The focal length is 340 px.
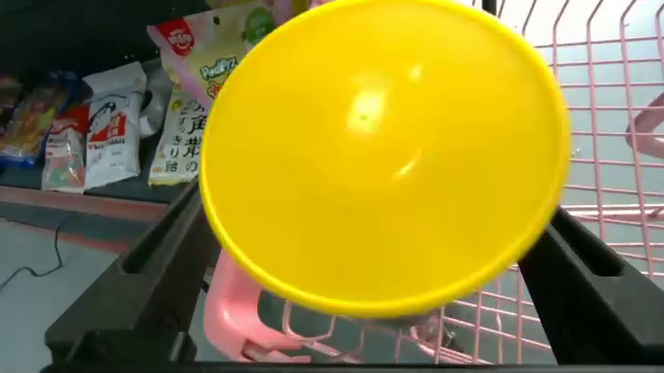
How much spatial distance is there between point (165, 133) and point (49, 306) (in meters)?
1.150

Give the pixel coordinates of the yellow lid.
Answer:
[384, 155]

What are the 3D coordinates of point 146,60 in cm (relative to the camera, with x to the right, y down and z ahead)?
(-36.9, -25.4, 68.4)

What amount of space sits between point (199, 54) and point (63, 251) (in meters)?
1.367

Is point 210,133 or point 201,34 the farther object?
point 201,34

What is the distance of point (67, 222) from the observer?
1.264 meters

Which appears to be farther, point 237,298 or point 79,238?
point 79,238

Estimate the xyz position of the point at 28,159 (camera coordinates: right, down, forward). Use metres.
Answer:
(-0.612, -0.056, 0.690)

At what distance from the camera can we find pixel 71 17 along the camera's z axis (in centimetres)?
62.0

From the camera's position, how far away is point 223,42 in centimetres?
33.4

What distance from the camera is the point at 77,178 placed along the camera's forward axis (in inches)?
24.29

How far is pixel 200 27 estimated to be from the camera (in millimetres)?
338

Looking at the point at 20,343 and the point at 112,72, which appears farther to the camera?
the point at 20,343

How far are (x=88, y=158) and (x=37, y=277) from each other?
107.7 centimetres

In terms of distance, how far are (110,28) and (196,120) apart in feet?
0.957

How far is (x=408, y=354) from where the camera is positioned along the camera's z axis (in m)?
0.745

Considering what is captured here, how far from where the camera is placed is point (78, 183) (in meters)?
0.617

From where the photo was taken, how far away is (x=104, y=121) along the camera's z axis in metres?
0.599
